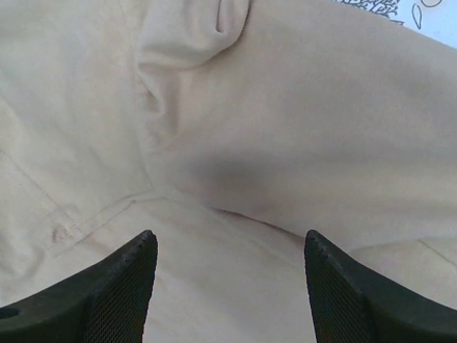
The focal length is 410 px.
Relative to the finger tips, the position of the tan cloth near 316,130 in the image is higher.
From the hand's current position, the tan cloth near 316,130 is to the right.
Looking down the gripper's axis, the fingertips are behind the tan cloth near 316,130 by 2.2 inches.
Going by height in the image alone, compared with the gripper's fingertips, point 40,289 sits lower.
